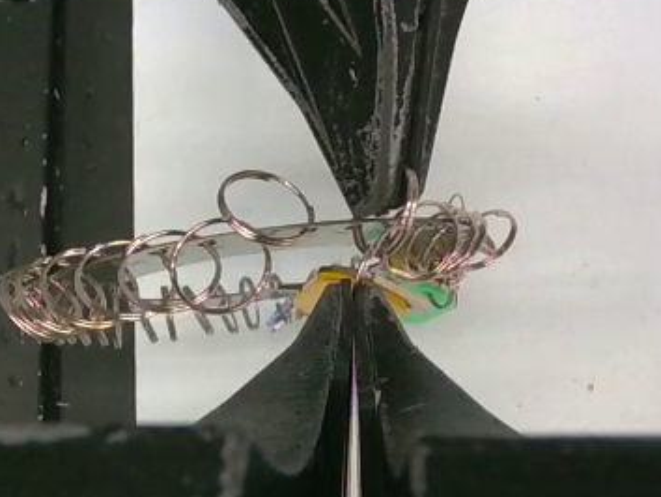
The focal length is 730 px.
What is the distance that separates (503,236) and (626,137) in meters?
0.115

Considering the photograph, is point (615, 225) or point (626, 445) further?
point (615, 225)

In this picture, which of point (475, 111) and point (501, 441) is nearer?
point (501, 441)

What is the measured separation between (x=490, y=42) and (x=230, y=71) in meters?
0.163

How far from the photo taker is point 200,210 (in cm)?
38.5

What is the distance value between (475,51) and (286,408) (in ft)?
1.295

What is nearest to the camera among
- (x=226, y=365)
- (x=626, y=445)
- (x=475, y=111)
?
(x=626, y=445)

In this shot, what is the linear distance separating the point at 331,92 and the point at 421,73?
0.86 inches

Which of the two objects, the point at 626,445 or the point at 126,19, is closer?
the point at 626,445

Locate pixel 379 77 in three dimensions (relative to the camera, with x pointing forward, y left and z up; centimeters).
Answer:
(14.6, -1.0, 3.4)

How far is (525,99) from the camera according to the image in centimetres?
44.4

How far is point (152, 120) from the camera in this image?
38.8cm

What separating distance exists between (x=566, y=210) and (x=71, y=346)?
0.287 m

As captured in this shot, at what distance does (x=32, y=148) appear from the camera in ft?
1.210

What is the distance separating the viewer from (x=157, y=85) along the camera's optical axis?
1.287ft

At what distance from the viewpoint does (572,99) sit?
0.452 meters

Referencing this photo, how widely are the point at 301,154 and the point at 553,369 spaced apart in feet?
0.614

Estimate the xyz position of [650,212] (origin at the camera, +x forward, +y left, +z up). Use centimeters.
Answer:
(44.9, -20.1, 2.3)

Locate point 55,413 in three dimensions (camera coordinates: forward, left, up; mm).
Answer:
(353, 130, -78)

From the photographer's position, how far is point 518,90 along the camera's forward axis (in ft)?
1.457

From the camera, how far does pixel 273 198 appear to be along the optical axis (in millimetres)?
394

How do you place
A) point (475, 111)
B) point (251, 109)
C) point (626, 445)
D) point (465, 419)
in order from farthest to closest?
point (475, 111) > point (251, 109) > point (465, 419) > point (626, 445)

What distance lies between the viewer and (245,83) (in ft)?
1.325
